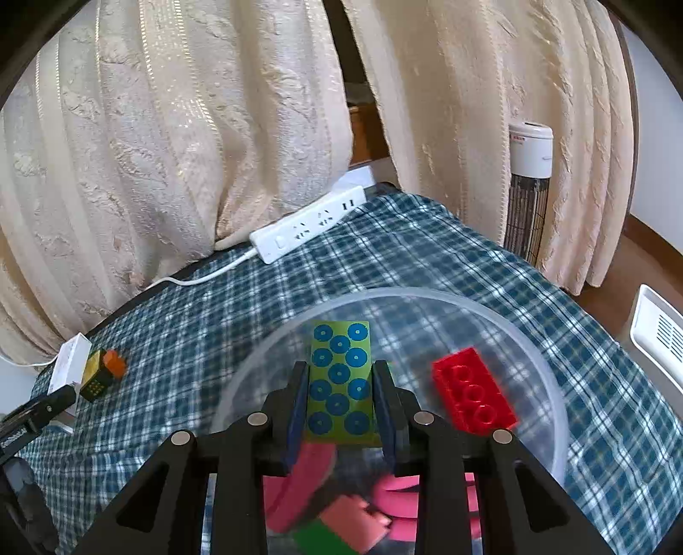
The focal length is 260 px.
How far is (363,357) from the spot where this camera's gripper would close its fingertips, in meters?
0.015

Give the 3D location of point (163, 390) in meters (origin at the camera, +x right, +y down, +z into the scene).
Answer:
(-0.203, 0.101, 0.233)

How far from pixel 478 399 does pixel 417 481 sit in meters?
0.061

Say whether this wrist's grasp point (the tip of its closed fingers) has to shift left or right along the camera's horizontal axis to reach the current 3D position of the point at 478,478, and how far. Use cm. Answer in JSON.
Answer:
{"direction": "right", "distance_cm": 4.2}

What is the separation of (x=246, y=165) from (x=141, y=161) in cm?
17.8

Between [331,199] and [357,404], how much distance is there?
0.325 m

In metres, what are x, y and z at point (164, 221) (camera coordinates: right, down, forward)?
(-0.266, -0.118, 0.314)

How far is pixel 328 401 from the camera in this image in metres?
0.110

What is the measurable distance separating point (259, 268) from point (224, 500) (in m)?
0.342

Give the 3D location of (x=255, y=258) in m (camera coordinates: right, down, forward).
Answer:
(-0.134, -0.063, 0.382)

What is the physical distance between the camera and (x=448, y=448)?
62mm

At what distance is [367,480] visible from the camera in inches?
5.43

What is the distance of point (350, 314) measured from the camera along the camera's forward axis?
222mm

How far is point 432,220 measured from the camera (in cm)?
33.6

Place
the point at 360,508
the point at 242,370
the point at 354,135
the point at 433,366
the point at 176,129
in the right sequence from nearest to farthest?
1. the point at 360,508
2. the point at 433,366
3. the point at 242,370
4. the point at 176,129
5. the point at 354,135

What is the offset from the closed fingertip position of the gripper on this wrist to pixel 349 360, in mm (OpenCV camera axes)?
(2, -9, -9)

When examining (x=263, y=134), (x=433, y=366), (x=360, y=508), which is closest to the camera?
(x=360, y=508)

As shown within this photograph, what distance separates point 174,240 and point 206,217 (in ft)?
0.227

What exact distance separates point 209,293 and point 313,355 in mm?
295

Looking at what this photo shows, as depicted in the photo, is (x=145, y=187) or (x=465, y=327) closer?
(x=465, y=327)

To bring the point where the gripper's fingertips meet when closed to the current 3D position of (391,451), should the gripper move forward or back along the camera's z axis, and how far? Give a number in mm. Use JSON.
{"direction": "back", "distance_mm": 59}

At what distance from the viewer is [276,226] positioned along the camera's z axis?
1.124ft

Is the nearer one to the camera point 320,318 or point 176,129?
point 320,318

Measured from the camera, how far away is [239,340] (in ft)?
0.859

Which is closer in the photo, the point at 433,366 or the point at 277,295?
the point at 433,366

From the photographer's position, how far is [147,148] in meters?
0.231

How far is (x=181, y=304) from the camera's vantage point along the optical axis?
1.163 feet
